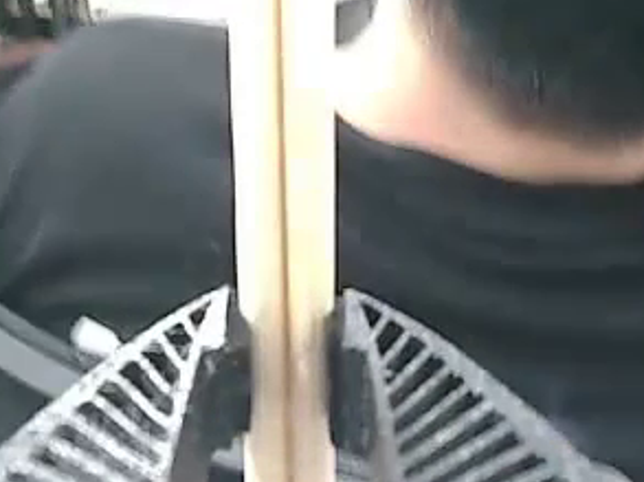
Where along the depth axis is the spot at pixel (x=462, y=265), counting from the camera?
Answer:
~402 millimetres
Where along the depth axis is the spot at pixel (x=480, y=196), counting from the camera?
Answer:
~397 millimetres
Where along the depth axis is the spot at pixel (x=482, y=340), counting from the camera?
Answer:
~405 millimetres
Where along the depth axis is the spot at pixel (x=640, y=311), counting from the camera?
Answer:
~401 millimetres
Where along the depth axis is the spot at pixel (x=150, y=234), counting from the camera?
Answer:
~468 millimetres
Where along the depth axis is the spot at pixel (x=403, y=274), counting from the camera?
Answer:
~406 millimetres
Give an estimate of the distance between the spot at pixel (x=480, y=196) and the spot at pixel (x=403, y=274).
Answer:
~44 millimetres
